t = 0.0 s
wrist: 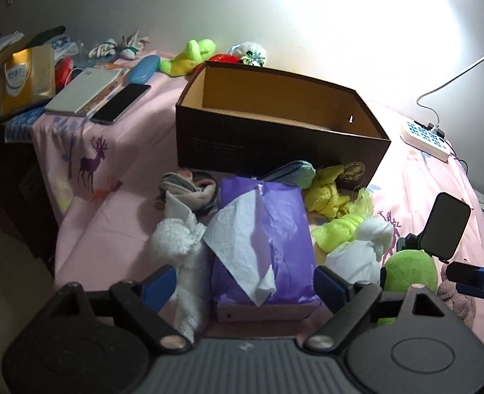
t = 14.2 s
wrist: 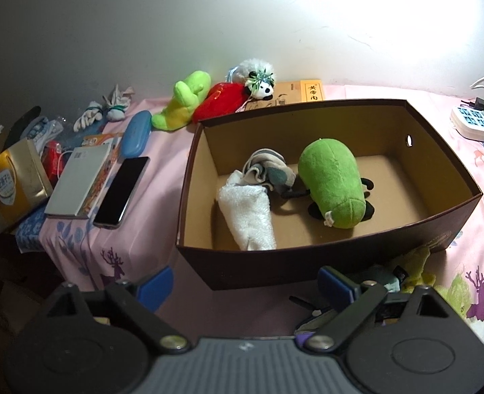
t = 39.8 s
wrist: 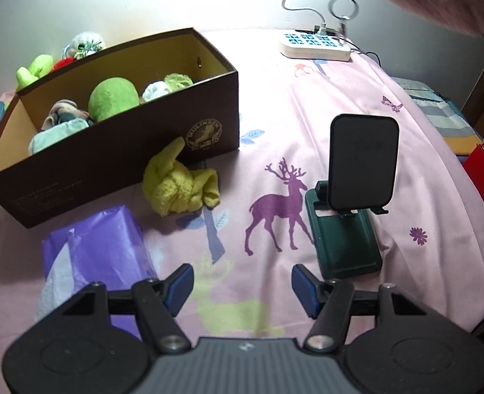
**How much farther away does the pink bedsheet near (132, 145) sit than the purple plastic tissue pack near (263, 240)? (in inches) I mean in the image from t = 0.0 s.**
around 8.6 inches

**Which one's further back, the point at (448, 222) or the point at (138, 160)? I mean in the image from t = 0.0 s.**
the point at (138, 160)

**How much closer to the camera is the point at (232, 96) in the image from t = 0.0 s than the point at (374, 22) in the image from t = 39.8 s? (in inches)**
3.8 inches

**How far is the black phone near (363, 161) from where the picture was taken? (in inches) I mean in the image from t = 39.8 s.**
around 7.8 inches

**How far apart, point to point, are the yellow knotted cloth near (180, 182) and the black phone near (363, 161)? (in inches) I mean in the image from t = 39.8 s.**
around 6.8 inches

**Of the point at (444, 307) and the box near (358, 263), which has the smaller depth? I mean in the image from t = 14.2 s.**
the point at (444, 307)

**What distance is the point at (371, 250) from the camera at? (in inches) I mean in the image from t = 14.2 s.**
around 8.1 inches

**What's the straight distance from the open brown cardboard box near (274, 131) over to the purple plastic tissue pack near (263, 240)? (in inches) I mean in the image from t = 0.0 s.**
around 6.1 inches

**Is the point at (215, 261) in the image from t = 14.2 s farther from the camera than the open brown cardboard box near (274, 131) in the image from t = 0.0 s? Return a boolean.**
false

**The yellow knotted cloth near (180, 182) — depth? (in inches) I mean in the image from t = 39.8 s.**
around 9.6 inches

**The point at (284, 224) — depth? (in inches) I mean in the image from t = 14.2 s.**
around 13.3 inches

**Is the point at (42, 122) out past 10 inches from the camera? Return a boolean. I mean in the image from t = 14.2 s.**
true

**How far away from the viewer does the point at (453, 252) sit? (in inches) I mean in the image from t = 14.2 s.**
around 9.7 inches

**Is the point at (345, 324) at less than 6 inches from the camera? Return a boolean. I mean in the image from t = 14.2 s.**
true

